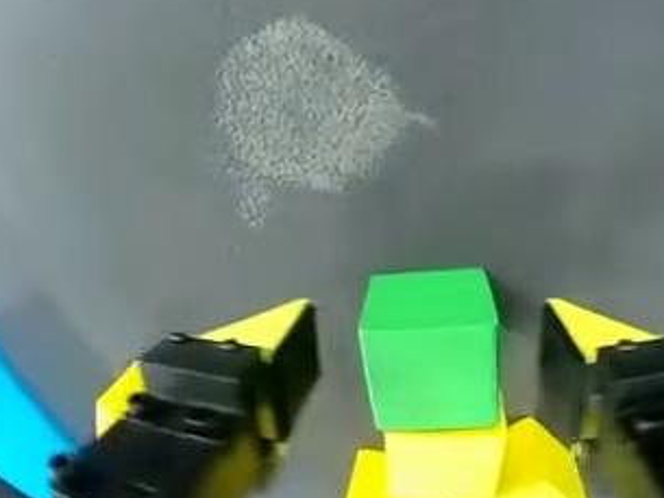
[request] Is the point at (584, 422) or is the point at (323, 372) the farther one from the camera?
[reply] point at (323, 372)
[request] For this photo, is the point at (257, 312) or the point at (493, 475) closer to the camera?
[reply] point at (493, 475)
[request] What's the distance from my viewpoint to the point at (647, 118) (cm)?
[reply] 8.3
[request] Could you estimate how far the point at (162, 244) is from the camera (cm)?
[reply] 13.6
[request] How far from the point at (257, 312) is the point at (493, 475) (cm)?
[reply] 7.7
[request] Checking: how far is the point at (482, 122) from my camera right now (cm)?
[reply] 9.6
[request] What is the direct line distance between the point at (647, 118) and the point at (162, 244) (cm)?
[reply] 13.7
